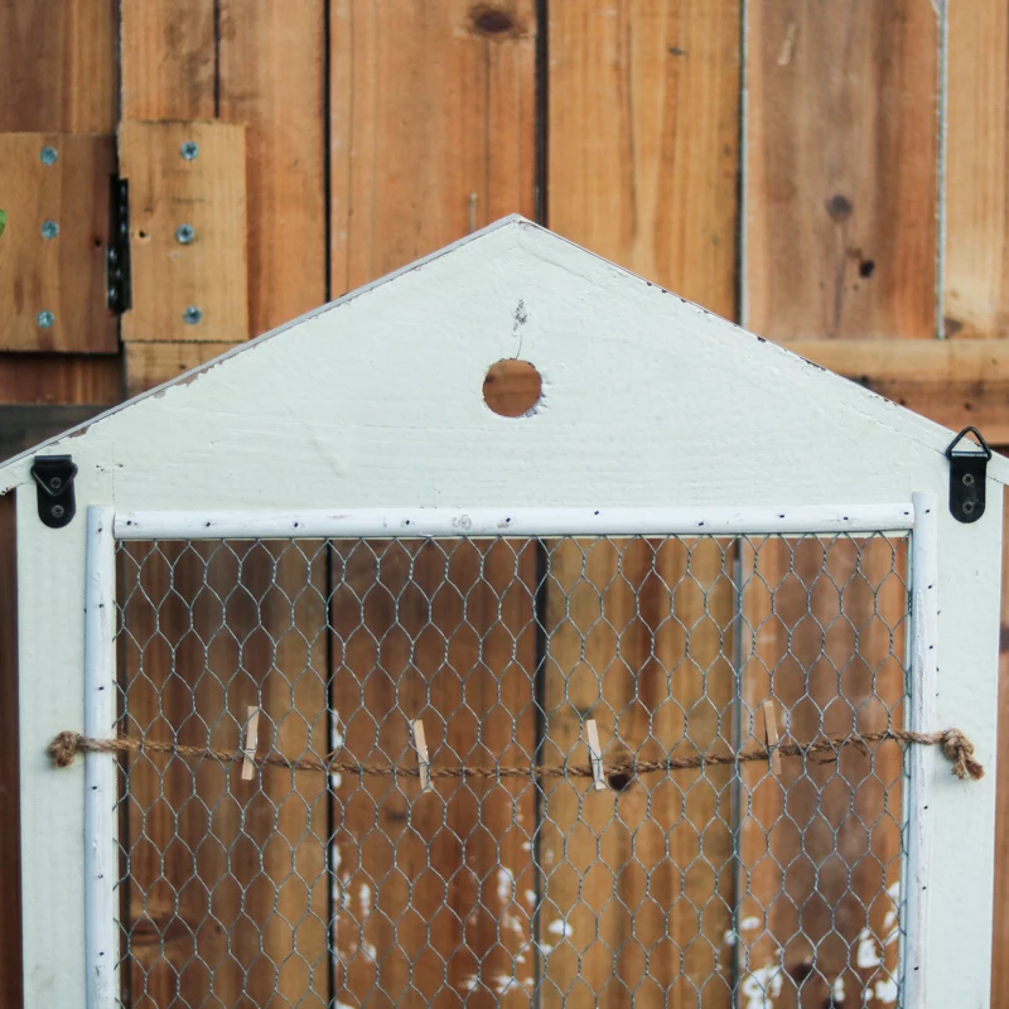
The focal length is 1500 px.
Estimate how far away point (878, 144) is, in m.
0.831
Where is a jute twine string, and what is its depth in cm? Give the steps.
Location: (623, 767)
Opposite edges: (49, 754), (970, 754)
Span in the image = 970 − 49 = 921 px
True span ≈ 45.3 cm
Distance from the camera = focal length × true span / span in the image = 1500 × 45.3 / 921 = 73.8 cm
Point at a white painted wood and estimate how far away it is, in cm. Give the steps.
Location: (519, 521)
Opposite edges: (115, 527), (909, 521)
Span in the image = √((909 − 115)² + (527 − 521)²) = 794 px
True span ≈ 36.8 cm
Distance from the camera = focal length × true span / span in the image = 1500 × 36.8 / 794 = 69.5 cm
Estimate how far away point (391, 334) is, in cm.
69.6
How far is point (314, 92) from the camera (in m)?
0.815
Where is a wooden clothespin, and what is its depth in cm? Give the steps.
Location: (771, 735)
Opposite edges: (767, 698), (776, 776)
Span in the image = √((776 − 767)² + (776 − 698)²) = 79 px
True span ≈ 3.9 cm
Distance from the camera = focal length × true span / span in the image = 1500 × 3.9 / 79 = 74.1 cm
